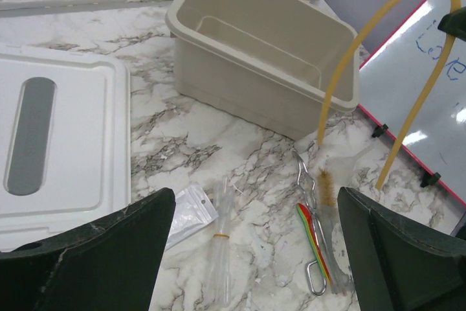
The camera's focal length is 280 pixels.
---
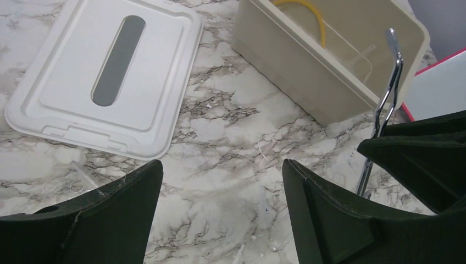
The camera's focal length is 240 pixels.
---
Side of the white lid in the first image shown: left.
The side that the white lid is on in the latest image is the left.
